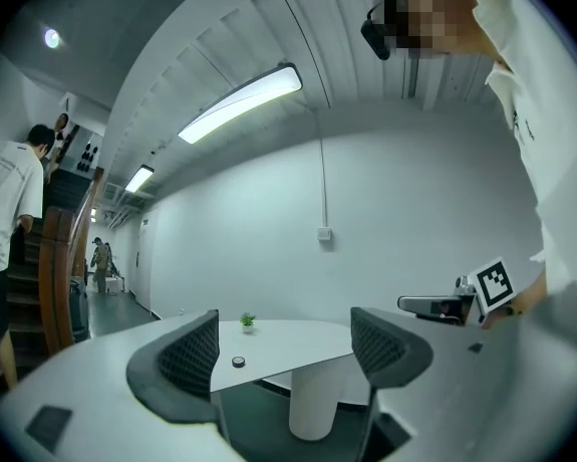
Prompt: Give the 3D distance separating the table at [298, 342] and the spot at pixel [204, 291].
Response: roughly 127.2 centimeters

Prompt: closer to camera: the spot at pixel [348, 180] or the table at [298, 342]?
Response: The table at [298, 342] is nearer the lens.

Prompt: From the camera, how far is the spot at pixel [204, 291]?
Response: 145.6 centimeters, roughly.

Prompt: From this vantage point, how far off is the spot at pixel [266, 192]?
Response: The spot at pixel [266, 192] sits about 135.2 centimeters away.

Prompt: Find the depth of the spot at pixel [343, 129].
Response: It's about 115.6 centimeters away.

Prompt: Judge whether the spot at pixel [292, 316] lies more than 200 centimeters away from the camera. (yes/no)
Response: No.

